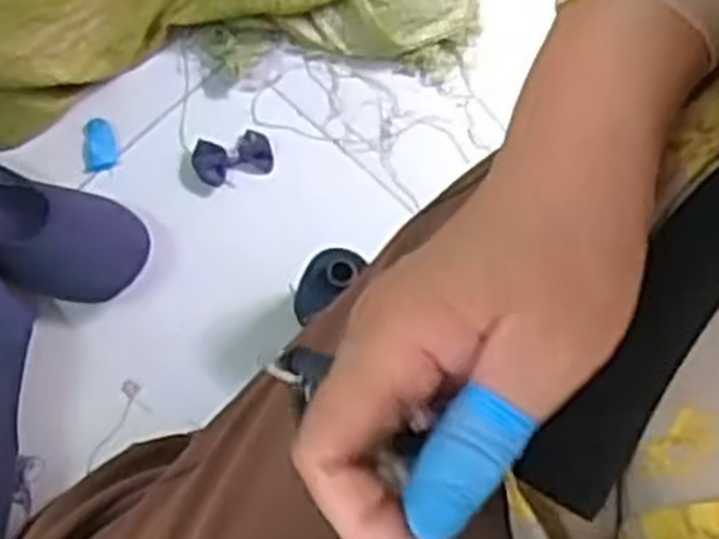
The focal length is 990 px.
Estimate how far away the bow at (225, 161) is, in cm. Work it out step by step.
Edge pixels: (191, 167), (272, 150)
Physical size ≈ 7.7 cm
Size in the image = sqrt((272 - 191)^2 + (167 - 150)^2) = 83 px
Distance from the camera = focal length * physical size / size in the image = 990 * 7.7 / 83 = 91.8 cm
